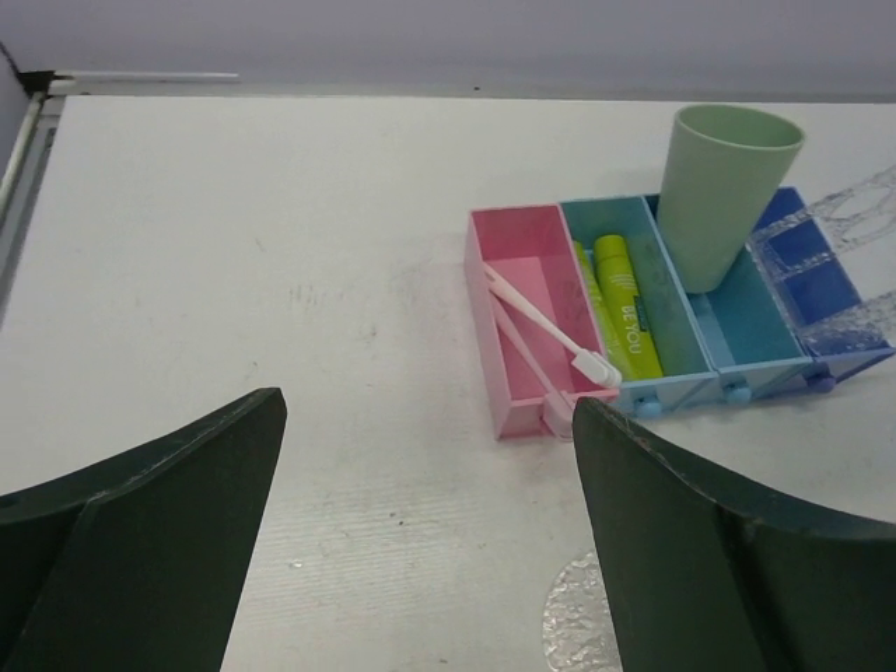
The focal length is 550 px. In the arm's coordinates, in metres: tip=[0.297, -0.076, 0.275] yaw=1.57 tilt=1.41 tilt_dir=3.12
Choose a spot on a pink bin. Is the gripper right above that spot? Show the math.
Pink bin: at (524, 241)
Going straight down, the gripper lands at: (397, 555)
Offset right in the picture ≈ 0.093 m
Offset up in the picture ≈ 0.251 m
Picture right, in the arm's axes = (cos(yaw), sin(yaw)) = (cos(1.57), sin(1.57)) = (0.001, 1.000)
Picture up, in the arm's axes = (-sin(yaw), cos(yaw)) = (-1.000, 0.001)
Move = offset right * picture right + offset up * picture up = 0.093 * (0.001, 1.000) + 0.251 * (-1.000, 0.001) = (-0.251, 0.093) m
Goal = tip + move = (0.297, -0.076) + (-0.251, 0.093) = (0.046, 0.017) m
Distance to move = sqrt((-0.251)^2 + 0.093^2) = 0.268 m
Lined up (within 0.02 m)? 0.268 >= 0.02, so no
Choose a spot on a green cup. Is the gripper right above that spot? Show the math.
Green cup: at (732, 154)
Going straight down, the gripper lands at: (397, 555)
Offset right in the picture ≈ 0.202 m
Offset up in the picture ≈ 0.229 m
Picture right, in the arm's axes = (cos(yaw), sin(yaw)) = (cos(1.57), sin(1.57)) = (0.001, 1.000)
Picture up, in the arm's axes = (-sin(yaw), cos(yaw)) = (-1.000, 0.001)
Move = offset right * picture right + offset up * picture up = 0.202 * (0.001, 1.000) + 0.229 * (-1.000, 0.001) = (-0.229, 0.202) m
Goal = tip + move = (0.297, -0.076) + (-0.229, 0.202) = (0.068, 0.126) m
Distance to move = sqrt((-0.229)^2 + 0.202^2) = 0.305 m
Lined up (within 0.02 m)? 0.305 >= 0.02, so no
